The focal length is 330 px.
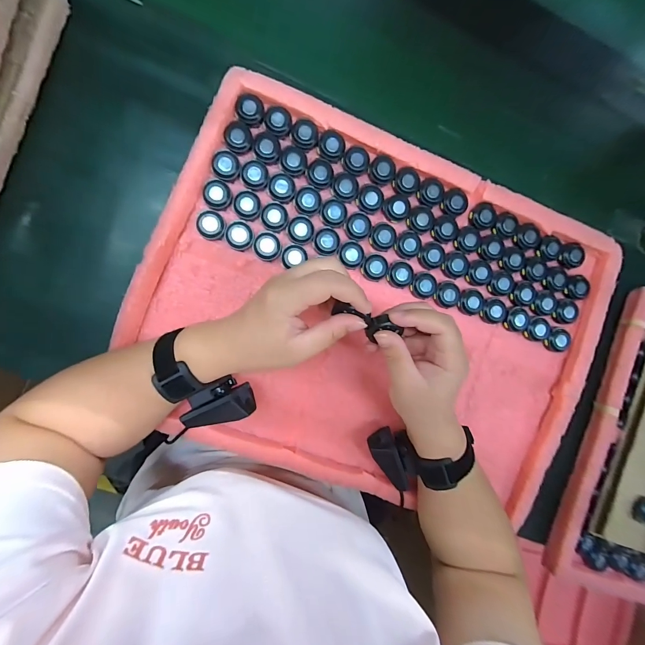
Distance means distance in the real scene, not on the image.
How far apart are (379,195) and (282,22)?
84.1 cm

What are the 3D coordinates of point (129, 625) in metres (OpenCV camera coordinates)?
(-0.102, 0.161, 0.174)

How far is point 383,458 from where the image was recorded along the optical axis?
33.9cm

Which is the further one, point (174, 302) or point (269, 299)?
point (174, 302)

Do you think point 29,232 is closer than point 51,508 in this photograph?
No

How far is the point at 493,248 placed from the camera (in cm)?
37.8

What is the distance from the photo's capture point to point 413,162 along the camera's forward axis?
36.1cm

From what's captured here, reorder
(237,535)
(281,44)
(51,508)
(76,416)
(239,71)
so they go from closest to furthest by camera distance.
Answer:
(51,508) → (237,535) → (76,416) → (239,71) → (281,44)

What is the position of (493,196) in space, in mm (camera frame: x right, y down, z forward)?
(195, -144, 375)

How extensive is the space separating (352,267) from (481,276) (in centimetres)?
15.0

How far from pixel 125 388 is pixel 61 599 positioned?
0.15 m

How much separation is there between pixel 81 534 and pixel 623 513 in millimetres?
567

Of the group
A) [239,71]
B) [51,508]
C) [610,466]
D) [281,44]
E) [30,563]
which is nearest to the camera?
[30,563]

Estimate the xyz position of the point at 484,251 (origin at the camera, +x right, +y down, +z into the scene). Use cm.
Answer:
(18.8, -8.2, 38.0)

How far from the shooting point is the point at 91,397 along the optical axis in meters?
0.28

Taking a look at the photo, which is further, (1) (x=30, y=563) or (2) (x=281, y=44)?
(2) (x=281, y=44)

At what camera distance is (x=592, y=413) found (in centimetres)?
42.2

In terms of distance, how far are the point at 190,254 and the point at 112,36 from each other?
0.791ft

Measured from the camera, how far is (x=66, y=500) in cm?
22.5

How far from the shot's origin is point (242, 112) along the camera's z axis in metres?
0.34

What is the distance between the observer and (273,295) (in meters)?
0.23

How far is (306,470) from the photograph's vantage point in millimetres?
362

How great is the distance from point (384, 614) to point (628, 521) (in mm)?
355
